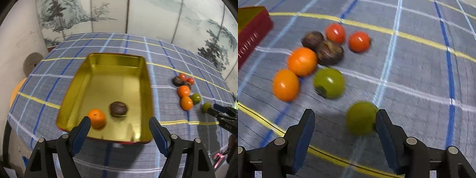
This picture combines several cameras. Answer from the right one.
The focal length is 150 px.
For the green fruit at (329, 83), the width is 0.038 m.
